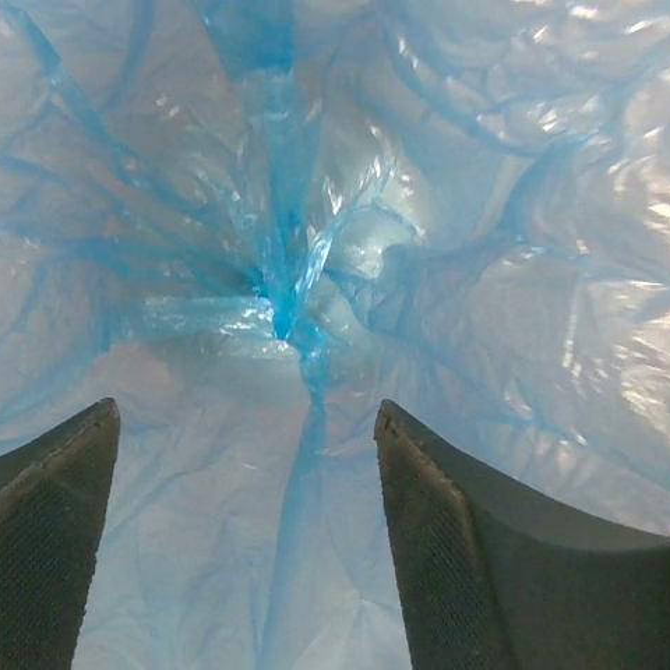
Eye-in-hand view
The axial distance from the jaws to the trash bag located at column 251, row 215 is 16.1 centimetres.
